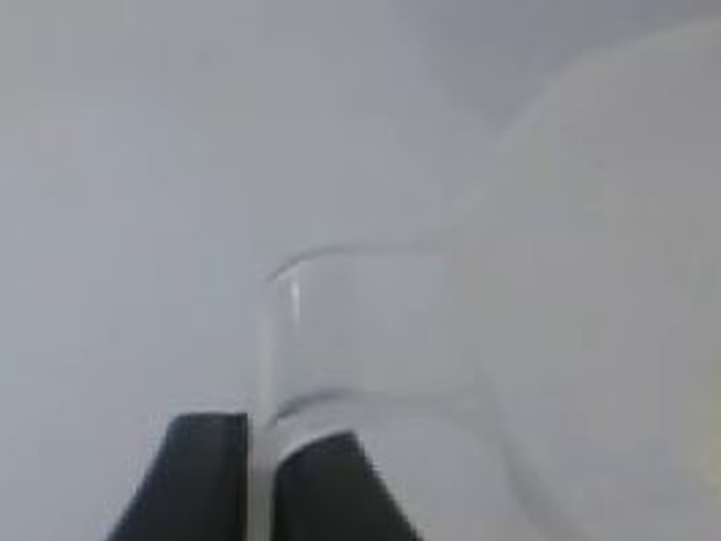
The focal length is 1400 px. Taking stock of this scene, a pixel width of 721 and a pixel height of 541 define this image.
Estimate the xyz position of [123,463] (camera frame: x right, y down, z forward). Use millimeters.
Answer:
(-81, 66, 482)

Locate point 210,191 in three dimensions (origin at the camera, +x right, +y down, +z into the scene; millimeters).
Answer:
(-52, -27, 484)

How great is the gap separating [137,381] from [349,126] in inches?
4.51

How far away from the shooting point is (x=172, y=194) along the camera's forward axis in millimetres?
483

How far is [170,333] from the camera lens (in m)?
0.48

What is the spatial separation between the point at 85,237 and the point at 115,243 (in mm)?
11

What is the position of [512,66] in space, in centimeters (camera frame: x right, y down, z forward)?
(5.3, -7.1, 49.1)

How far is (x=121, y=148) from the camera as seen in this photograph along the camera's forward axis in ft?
1.58

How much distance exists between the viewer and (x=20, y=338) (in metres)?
0.48

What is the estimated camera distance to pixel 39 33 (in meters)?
0.48

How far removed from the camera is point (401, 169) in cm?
48.6

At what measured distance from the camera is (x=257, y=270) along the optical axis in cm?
48.4

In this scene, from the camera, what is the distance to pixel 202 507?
10.1 cm

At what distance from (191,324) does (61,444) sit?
0.198ft

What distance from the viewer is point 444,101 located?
48.8 cm
